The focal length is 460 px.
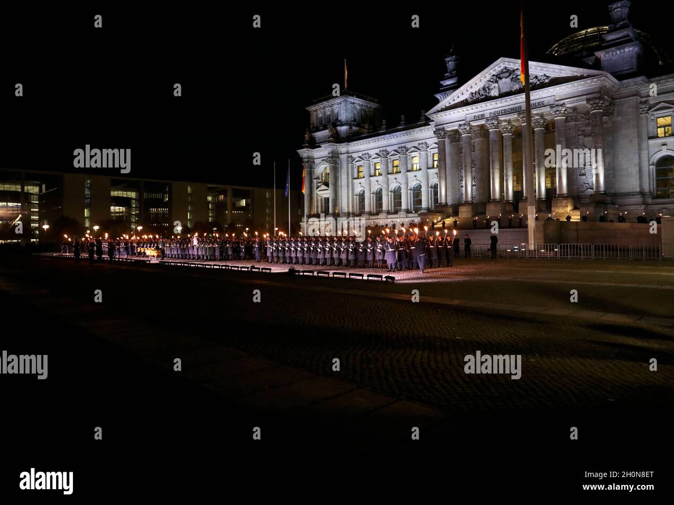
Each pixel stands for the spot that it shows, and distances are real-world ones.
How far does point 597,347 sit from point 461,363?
8.90 ft

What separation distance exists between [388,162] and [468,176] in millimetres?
19628

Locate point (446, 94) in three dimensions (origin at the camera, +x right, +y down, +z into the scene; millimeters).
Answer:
(15623, -22600, 65510)

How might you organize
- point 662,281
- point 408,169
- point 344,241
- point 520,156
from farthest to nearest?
point 408,169, point 520,156, point 344,241, point 662,281

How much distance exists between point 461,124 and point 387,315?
1976 inches

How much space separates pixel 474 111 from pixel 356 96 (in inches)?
1138

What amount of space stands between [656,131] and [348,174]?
44.0 meters

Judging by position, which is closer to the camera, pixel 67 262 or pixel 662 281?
pixel 662 281

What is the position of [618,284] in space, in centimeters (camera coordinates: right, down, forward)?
(1026, 117, 1671)

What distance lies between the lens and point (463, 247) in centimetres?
4279

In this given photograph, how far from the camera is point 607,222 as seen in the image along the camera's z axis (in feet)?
128

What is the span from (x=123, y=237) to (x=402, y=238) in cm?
5320

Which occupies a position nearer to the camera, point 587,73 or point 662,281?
point 662,281

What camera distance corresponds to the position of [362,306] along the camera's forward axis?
1297cm

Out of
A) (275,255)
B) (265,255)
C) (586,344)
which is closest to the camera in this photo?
(586,344)

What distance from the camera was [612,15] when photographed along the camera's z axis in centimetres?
5121

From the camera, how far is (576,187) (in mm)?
46889

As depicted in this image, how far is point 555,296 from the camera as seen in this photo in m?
14.1

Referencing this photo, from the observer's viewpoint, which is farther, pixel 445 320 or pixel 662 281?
pixel 662 281

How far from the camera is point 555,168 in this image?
172 ft

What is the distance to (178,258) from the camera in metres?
45.6

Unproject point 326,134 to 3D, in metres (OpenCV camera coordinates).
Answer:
(-1.75, -20.44, 79.75)
